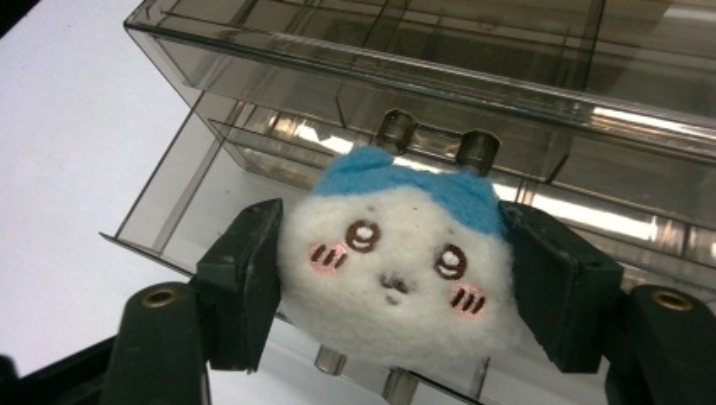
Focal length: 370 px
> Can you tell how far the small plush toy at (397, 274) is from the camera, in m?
I'd say 0.07m.
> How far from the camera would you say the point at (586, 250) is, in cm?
7cm, roughly.
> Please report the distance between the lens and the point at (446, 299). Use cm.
7cm or so.
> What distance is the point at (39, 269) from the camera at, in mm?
Its depth is about 214mm.
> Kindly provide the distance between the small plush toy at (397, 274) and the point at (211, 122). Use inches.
Estimated: 5in.
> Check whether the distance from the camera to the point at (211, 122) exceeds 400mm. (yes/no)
No
